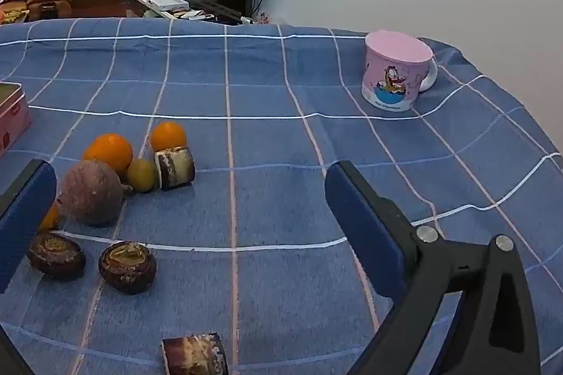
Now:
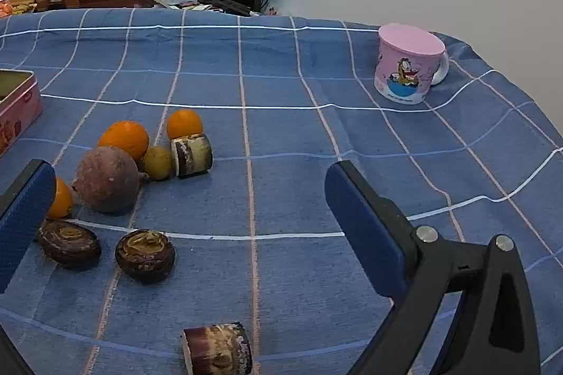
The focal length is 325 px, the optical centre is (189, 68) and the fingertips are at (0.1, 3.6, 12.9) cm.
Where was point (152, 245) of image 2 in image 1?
[133, 257]
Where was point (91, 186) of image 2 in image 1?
[75, 199]
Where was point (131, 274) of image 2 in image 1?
[114, 285]
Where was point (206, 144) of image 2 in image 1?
[188, 156]
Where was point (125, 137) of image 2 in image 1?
[110, 150]
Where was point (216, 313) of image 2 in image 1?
[197, 323]
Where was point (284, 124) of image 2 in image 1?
[269, 134]
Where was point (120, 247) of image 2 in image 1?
[102, 259]
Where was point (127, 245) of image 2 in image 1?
[109, 257]
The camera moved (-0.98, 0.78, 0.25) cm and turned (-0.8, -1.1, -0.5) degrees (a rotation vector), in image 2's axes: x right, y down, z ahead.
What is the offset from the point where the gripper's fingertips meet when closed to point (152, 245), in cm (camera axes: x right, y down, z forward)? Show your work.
In image 1: (133, 257)
Lens distortion: too large to triangulate
Estimated depth ≈ 18.0 cm
Right of the camera ≈ -2.3 cm
Down from the camera ≈ 11.0 cm
From the fingertips = (right, down, depth) − fingertips = (-2.3, 11.0, 18.0) − (0.1, 3.6, 12.9) = (-2.4, 7.4, 5.1) cm
Would closing now pinch that exact spot? no
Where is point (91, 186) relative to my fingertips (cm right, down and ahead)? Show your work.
In image 1: (75, 199)
Lens distortion: too large to triangulate
Estimated depth ≈ 21.2 cm
Right of the camera ≈ -7.0 cm
Down from the camera ≈ 8.3 cm
From the fingertips = (right, down, depth) − fingertips = (-7.0, 8.3, 21.2) − (0.1, 3.6, 12.9) = (-7.1, 4.7, 8.3) cm
Would closing now pinch that exact spot? no
